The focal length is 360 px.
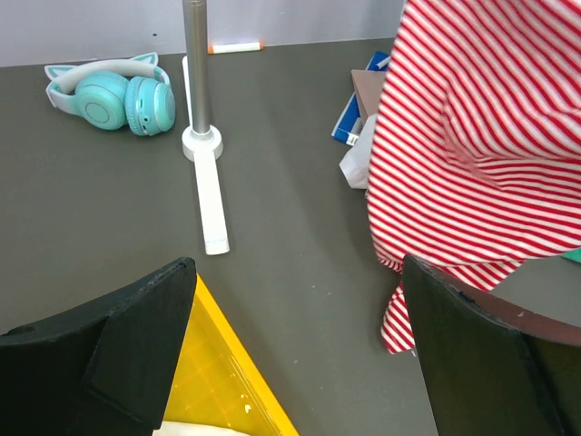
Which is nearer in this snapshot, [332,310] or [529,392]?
[529,392]

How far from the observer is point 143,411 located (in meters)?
0.101

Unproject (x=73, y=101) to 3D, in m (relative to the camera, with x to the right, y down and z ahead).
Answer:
(-0.314, -0.167, 0.499)

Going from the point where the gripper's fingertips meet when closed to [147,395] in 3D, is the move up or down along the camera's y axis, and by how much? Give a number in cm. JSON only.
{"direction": "down", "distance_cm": 3.3}

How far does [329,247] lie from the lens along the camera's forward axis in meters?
0.480

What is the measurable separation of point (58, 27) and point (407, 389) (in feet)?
2.386

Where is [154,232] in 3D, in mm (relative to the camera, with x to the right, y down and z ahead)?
(-185, 18, 466)

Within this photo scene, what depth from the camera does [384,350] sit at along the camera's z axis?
42.3cm

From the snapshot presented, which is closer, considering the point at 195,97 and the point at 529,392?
the point at 529,392

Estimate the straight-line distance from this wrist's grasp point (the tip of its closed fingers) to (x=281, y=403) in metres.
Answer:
0.298

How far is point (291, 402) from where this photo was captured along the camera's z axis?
1.266 ft

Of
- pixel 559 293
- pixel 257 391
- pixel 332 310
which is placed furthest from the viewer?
pixel 559 293

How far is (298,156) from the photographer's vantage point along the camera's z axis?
55.0cm

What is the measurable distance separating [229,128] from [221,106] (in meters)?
0.050

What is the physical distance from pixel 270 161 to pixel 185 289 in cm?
42.0

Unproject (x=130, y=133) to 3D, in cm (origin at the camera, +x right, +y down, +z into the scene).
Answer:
(-25.2, -12.9, 53.9)

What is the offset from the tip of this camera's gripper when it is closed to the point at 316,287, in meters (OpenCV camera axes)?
(0.026, 0.068, 0.303)

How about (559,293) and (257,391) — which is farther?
(559,293)

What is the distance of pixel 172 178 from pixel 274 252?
18.4 centimetres

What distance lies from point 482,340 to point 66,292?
0.465 metres

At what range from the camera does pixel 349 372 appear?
0.406 metres

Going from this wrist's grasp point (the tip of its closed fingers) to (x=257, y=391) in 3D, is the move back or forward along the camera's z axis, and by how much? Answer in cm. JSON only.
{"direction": "forward", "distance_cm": 18.1}

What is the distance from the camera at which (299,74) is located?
25.38 inches

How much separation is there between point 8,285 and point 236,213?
0.283 m

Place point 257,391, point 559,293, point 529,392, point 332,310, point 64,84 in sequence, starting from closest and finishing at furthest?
point 529,392
point 257,391
point 332,310
point 559,293
point 64,84

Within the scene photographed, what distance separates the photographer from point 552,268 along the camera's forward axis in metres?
0.495

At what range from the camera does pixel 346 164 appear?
1.673 feet
